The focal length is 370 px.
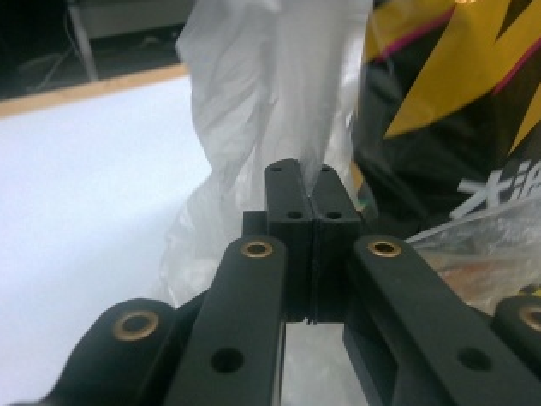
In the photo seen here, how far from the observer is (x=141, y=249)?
24.6 cm

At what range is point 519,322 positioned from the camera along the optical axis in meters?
0.06

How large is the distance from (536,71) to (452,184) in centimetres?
4.1

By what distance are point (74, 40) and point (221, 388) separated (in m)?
1.85

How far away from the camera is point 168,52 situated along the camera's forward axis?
1914 millimetres

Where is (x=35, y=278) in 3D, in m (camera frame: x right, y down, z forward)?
(-0.142, 0.046, 0.224)

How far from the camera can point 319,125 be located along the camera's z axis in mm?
120

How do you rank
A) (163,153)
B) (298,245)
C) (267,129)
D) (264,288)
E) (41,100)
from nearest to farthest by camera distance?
(264,288) → (298,245) → (267,129) → (163,153) → (41,100)

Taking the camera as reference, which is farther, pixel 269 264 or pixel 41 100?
pixel 41 100

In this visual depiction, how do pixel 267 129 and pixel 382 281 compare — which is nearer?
pixel 382 281

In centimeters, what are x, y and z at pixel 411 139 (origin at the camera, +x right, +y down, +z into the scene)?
(4.2, -1.9, 11.1)

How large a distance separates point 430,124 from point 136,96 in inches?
13.84

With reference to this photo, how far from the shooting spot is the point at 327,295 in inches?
3.42

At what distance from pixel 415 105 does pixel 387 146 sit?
17 millimetres

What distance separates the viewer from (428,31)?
0.299 ft

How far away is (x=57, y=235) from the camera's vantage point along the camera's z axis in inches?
9.80

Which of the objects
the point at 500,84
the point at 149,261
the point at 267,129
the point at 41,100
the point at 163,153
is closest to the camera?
the point at 500,84

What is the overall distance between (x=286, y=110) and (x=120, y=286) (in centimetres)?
15.6

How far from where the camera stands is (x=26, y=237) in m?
0.25

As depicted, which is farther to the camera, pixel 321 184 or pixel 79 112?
pixel 79 112

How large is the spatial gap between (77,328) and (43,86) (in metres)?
1.73

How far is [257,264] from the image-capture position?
72 mm

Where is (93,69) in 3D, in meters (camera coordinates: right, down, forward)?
(-0.778, -0.586, 1.626)
